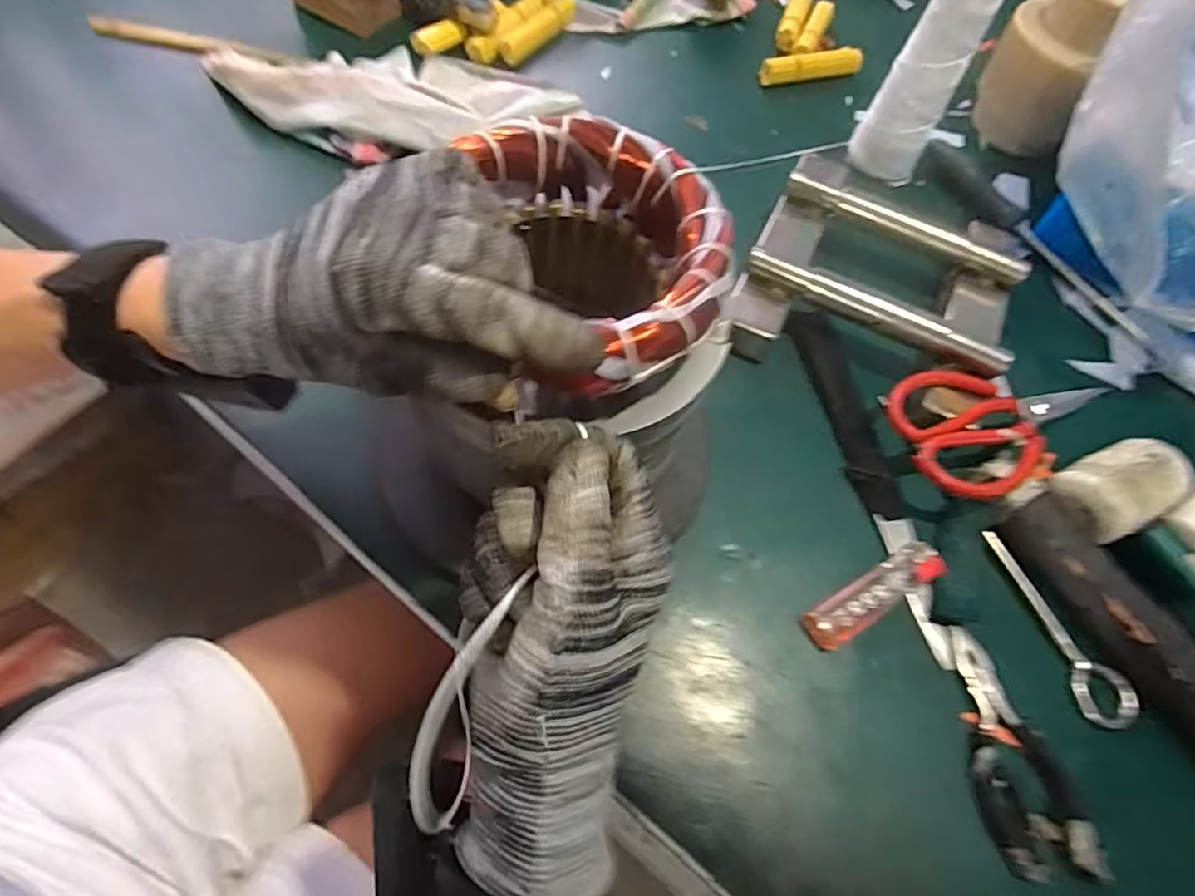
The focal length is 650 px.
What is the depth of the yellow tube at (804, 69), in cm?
60.2
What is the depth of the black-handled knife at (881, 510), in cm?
40.8
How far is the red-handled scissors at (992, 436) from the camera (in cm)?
41.0
